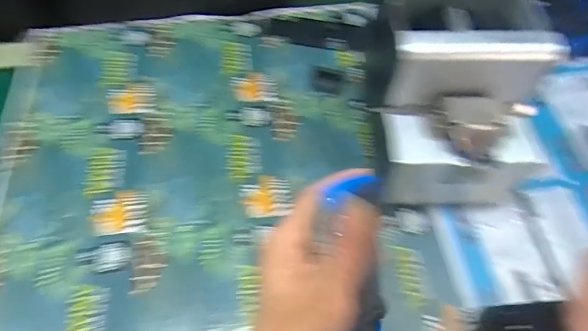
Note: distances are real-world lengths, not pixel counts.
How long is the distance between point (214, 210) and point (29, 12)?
1.219 ft

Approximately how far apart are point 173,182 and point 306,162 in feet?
0.452

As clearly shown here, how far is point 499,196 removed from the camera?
39.9 centimetres

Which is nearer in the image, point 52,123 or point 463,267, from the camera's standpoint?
point 463,267

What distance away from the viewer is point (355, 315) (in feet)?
0.775

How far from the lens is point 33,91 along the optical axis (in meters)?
0.476

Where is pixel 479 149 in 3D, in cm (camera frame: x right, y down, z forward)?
(15.1, -1.3, 32.7)

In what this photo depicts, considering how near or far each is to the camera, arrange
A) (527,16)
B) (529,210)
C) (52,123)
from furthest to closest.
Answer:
(52,123) → (529,210) → (527,16)

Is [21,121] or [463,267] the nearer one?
[463,267]

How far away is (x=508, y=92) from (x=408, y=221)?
14.3 centimetres

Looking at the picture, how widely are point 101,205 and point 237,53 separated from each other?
0.793 feet

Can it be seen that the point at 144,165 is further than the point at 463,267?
Yes

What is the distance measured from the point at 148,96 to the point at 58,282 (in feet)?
0.720

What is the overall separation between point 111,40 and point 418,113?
39.9 cm

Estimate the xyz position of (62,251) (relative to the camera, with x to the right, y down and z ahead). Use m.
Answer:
(-0.211, 0.079, 0.366)

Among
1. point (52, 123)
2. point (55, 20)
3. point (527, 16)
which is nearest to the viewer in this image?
point (527, 16)

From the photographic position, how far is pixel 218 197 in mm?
397

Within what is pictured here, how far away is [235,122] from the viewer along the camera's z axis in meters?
0.445

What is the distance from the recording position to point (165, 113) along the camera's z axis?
45.3cm

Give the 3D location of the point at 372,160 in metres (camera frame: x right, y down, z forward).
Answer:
(0.081, -0.005, 0.414)

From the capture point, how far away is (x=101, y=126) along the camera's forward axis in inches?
17.36

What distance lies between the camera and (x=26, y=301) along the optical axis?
34.0 cm

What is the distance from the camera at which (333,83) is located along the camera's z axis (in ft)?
1.579
